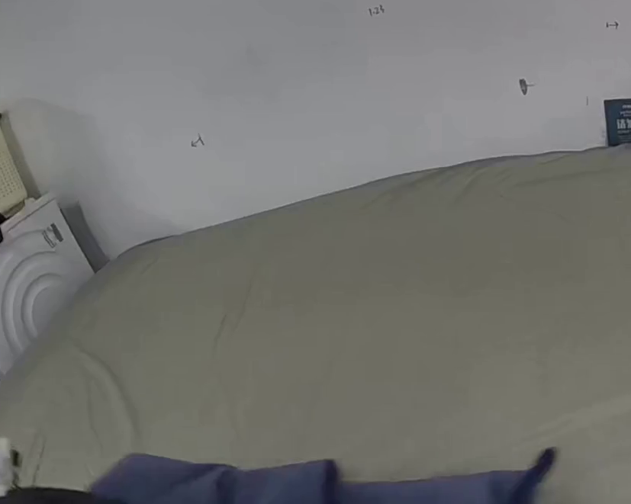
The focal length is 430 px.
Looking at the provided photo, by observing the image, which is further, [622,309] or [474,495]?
[622,309]

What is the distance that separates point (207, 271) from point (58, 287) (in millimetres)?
809

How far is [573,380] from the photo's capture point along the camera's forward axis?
34.9 centimetres

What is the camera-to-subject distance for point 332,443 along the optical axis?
0.39 meters

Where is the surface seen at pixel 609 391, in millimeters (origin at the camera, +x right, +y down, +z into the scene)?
(269, 119, 319)

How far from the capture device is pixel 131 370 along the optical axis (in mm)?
683

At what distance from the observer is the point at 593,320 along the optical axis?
1.341 feet

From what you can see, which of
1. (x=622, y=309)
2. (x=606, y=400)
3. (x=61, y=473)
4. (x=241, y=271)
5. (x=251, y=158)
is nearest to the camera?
(x=606, y=400)

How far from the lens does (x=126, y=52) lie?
1.31 meters

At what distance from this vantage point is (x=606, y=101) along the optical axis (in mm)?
981

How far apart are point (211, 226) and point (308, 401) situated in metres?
1.00

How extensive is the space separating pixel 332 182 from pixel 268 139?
23.6 cm

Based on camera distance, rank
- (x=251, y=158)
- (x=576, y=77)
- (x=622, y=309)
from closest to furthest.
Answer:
(x=622, y=309)
(x=576, y=77)
(x=251, y=158)

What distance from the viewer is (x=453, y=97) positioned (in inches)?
43.99

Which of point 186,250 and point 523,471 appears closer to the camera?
point 523,471

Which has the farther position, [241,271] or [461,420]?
[241,271]

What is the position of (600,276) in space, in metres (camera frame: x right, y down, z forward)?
(0.360, 0.015, 0.472)

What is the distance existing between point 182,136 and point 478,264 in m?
1.11

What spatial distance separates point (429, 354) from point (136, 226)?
1.41 m

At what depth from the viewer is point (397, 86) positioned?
3.769 feet

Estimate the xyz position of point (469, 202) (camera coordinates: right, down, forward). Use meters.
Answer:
(0.300, -0.107, 0.832)

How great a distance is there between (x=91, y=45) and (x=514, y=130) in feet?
4.54

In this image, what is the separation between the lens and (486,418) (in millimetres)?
350
